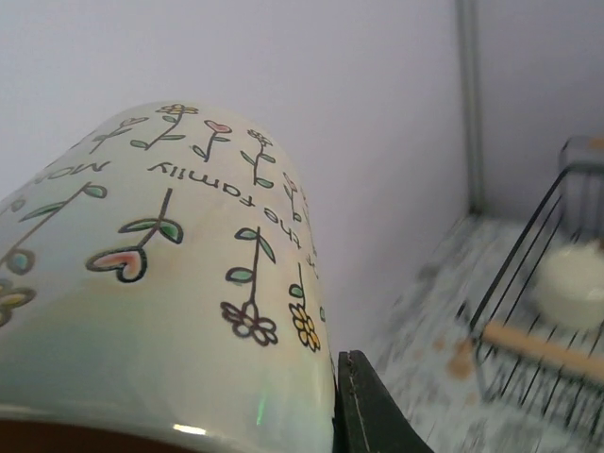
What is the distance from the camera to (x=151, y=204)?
0.080 meters

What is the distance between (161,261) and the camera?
0.069m

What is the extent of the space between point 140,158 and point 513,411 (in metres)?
0.621

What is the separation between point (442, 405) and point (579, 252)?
30.5 cm

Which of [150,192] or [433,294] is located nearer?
[150,192]

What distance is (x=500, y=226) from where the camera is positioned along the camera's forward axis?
0.856 meters

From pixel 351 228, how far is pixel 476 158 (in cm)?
41.1

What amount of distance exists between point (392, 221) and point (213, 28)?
0.435m

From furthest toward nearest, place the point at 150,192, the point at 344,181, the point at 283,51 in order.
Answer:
1. the point at 344,181
2. the point at 283,51
3. the point at 150,192

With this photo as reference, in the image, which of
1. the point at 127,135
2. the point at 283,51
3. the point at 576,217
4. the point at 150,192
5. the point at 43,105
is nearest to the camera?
the point at 150,192

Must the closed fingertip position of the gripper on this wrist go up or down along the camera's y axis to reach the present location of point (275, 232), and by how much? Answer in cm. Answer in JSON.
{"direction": "up", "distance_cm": 3.3}

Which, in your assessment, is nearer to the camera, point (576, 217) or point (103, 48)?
point (103, 48)

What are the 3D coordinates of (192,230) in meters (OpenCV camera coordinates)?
(-0.021, 0.001, 0.078)

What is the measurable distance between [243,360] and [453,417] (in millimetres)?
603

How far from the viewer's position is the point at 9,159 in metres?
0.303

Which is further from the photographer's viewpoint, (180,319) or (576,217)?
(576,217)

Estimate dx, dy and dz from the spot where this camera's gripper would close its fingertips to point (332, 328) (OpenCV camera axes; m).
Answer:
(0.044, 0.127, 0.547)

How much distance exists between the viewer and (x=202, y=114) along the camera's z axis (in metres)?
0.125

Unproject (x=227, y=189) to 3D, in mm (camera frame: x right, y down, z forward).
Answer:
(-17, -8, 94)

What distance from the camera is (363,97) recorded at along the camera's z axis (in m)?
0.585

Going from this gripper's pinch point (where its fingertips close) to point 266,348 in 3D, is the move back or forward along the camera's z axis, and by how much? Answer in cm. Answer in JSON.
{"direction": "back", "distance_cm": 2.8}

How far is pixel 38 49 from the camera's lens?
0.301 metres

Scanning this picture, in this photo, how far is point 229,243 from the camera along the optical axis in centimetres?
8.0

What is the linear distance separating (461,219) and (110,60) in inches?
30.83

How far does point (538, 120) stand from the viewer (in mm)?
752

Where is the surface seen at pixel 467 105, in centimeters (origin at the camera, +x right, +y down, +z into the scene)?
(33.1, -24.2, 80.6)

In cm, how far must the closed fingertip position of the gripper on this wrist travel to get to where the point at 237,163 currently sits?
5.6
